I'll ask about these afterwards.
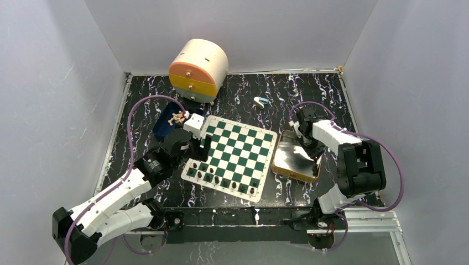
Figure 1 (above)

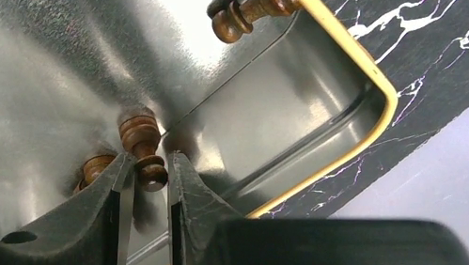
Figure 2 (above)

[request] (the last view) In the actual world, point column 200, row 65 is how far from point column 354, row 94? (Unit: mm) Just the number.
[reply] 53
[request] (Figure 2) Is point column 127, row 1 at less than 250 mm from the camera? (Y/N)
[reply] Y.
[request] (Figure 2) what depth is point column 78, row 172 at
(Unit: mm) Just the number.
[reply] 170
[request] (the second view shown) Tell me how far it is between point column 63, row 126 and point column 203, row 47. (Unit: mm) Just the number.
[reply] 59
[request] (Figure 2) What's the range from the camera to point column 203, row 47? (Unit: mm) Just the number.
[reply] 140
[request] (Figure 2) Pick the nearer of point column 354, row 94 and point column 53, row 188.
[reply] point column 354, row 94
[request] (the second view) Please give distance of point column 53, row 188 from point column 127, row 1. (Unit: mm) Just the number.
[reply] 99
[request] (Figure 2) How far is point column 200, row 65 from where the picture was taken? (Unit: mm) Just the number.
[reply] 146
